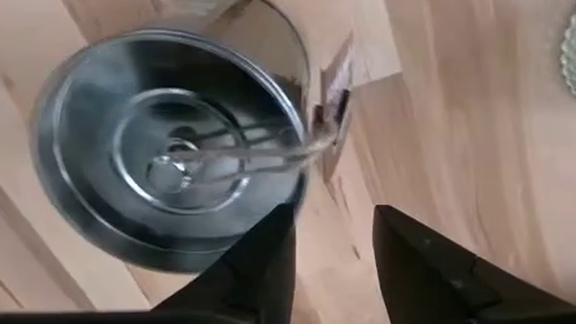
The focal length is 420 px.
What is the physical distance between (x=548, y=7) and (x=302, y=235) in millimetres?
160

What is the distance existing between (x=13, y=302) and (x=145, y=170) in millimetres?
213

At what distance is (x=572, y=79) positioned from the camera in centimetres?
18.4

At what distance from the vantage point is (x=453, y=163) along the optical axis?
0.684ft

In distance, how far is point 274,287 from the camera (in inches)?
2.74

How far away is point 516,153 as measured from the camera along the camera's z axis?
0.205 metres

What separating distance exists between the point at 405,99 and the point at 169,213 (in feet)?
0.399

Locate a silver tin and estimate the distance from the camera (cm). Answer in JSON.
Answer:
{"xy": [170, 167], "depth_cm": 12.2}

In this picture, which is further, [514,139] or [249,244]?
[514,139]

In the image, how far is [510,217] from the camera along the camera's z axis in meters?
0.221

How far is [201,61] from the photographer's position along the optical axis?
0.111 meters

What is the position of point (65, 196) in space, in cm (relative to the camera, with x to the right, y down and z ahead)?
(-6.3, 1.0, 12.2)

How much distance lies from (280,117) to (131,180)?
0.048m

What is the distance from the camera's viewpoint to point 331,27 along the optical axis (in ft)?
0.597

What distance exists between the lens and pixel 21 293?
265 mm

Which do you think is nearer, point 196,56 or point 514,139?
point 196,56

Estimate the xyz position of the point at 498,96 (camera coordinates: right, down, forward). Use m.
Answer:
(0.099, -0.031, 0.192)

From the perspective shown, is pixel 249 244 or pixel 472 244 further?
pixel 472 244
